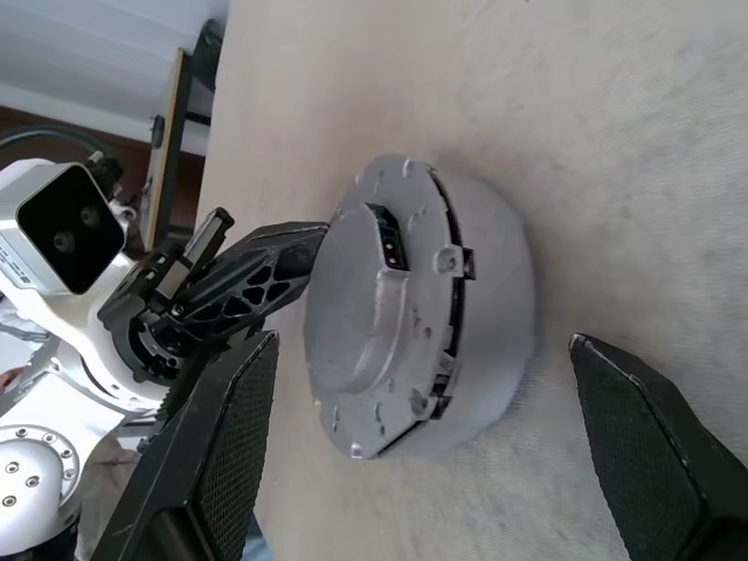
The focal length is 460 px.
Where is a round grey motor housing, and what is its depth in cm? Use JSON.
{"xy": [422, 297], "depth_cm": 10.4}
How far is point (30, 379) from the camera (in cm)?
22.1
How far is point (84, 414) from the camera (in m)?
0.225
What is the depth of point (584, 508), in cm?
10.0
